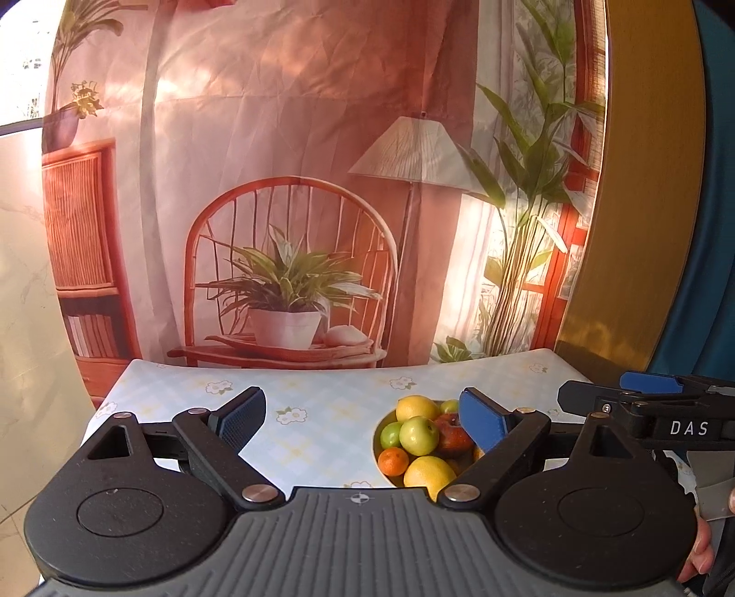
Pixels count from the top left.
The camera is separated from pixel [273, 23] by 0.416 m.
Pixel [427, 336] appears at a camera distance of 0.750 m.
From where the picture was taken, pixel [450, 104] is about 0.531 m away.
Pixel [111, 256] appears at a camera distance of 0.523 m.
The camera depth at pixel [178, 228] is 0.539 m.
The distance between the lens and pixel [540, 195] is 0.651 m.
The distance between the lens and pixel [119, 322] is 0.574 m.
